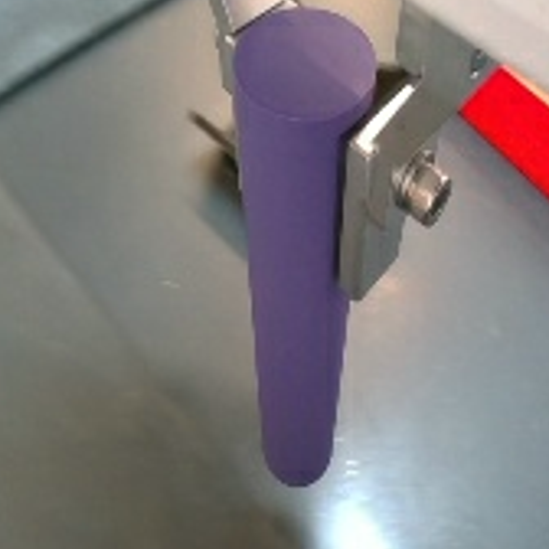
Order pixel (501, 455) and pixel (531, 246) by distance to the camera: which is closest? Answer: pixel (501, 455)
Between pixel (93, 514) and pixel (531, 214), which is further from where the shot was taken? Answer: pixel (531, 214)
How far is pixel (138, 269) from where the picture was taken, in centimetres? Answer: 36.2
Kindly provide the distance between pixel (501, 455) and pixel (531, 214). Use centimetres. Answer: 15.8
Tell me the distance from the camera to pixel (227, 524). Use centimetres. Answer: 24.2
